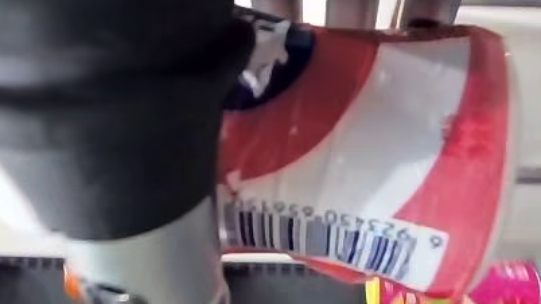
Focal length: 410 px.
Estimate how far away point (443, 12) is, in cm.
12.7
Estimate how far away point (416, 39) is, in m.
0.093
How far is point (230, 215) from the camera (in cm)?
9.4
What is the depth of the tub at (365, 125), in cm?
9.5
